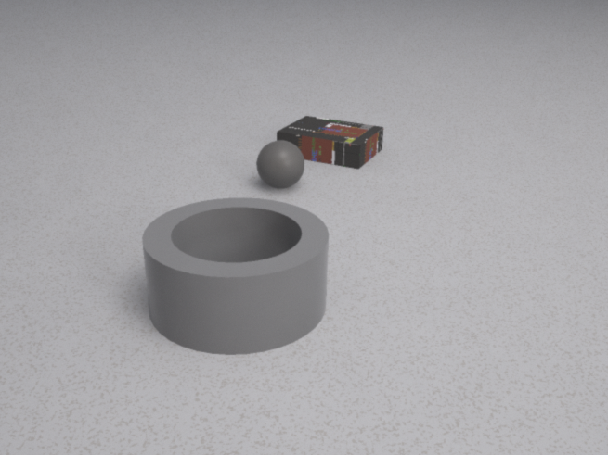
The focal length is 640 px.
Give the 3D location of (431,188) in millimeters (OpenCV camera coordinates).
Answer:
(116, -36, 579)

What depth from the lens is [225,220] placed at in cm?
41.0

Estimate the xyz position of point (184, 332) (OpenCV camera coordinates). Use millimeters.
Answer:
(-65, 57, 347)

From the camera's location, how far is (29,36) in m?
1.313

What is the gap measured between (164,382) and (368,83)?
0.745 m

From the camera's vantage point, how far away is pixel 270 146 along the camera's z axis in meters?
0.551

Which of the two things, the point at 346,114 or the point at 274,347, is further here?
the point at 346,114

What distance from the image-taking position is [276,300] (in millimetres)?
338

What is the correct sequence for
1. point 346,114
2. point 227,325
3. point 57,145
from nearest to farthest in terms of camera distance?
point 227,325
point 57,145
point 346,114

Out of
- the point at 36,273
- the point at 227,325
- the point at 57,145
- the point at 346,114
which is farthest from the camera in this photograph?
the point at 346,114

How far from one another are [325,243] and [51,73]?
2.576 ft

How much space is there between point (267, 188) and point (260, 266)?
241 millimetres

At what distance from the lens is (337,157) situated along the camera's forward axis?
0.627 meters

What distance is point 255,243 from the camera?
418 millimetres

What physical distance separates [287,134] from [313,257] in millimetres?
315

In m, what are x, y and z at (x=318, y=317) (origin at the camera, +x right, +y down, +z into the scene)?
(0.009, 0.053, 0.372)

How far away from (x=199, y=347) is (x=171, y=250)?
0.055m

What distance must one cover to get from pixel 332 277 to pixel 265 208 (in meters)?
0.066

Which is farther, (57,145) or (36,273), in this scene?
(57,145)

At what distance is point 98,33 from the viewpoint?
1.373 m

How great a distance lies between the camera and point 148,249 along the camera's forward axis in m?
0.352

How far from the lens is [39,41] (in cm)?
126.4

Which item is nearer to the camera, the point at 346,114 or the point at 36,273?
the point at 36,273
